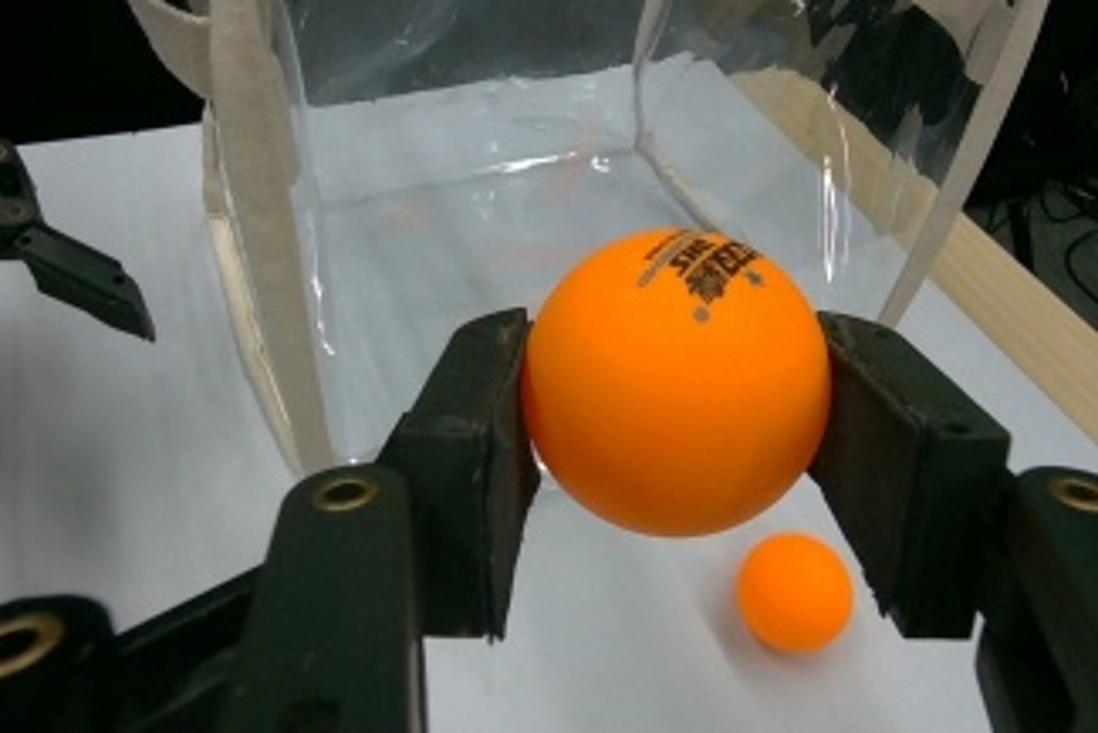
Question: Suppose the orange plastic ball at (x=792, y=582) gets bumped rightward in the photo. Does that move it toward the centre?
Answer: No.

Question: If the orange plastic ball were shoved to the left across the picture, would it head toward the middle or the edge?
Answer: The middle.

